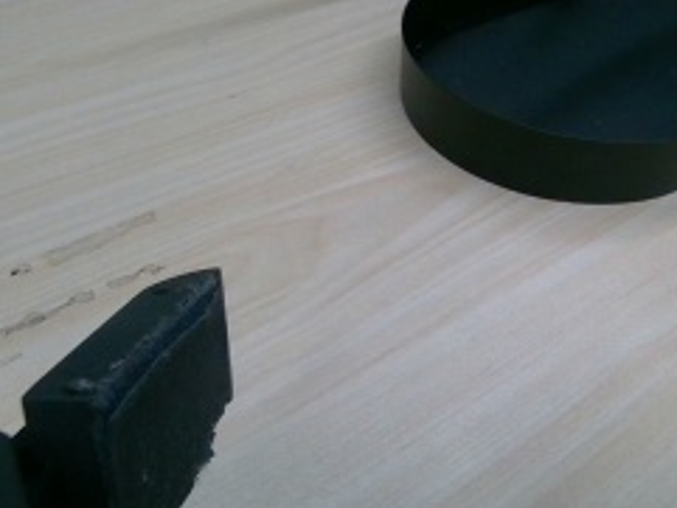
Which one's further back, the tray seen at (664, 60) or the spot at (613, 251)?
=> The tray seen at (664, 60) lies farther out.
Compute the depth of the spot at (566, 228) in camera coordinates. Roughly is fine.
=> It's 0.22 m away.
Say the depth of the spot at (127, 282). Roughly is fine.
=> Around 0.22 m.
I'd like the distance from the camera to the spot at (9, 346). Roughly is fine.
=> It's about 0.20 m away.
